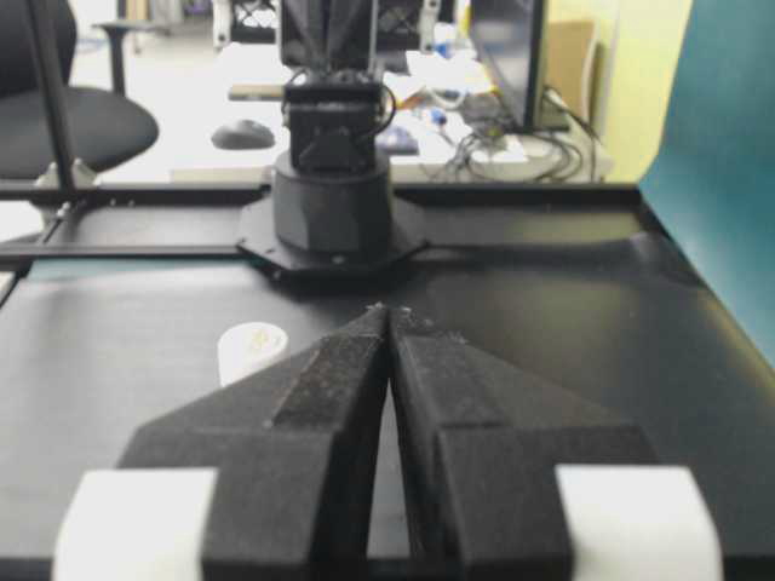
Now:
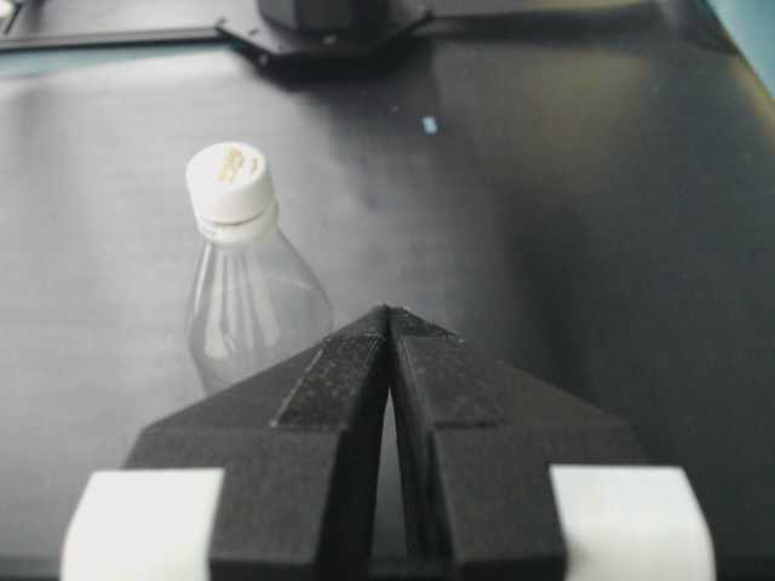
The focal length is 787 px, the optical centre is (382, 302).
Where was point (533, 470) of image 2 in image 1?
on the gripper
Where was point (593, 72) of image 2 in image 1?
[574, 296]
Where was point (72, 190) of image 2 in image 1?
[91, 379]
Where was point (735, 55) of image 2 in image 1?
[703, 287]
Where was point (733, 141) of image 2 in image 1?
[703, 359]
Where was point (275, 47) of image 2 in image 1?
[288, 264]
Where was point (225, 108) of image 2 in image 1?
[240, 313]
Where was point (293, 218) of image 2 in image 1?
hidden
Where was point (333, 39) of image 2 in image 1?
[341, 259]
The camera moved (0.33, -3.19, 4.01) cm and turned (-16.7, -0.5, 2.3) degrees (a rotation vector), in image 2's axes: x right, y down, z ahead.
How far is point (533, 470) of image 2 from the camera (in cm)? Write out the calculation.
Match in image 1: it moves with the camera, so can't triangulate
Estimated depth ≈ 8.0 cm
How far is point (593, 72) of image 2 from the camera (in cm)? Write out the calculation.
Match in image 1: (574, 296)
Lens distortion: small
Without the rotation = (574, 296) rotated by (16.7, 0.5, -2.3) degrees = (586, 51)
Disparity in y = 51 - 72 = -21 px
Pixels from centre = 51 - 302 = -251 px
Depth = (focal length × move down - pixels from centre × move ahead) / disparity = (787 × (-3.19) - (-251) × 4.01) / (-21) = (-2510.53 - (-1006.51)) / (-21) = -1504.02 / (-21) = 71.6 cm
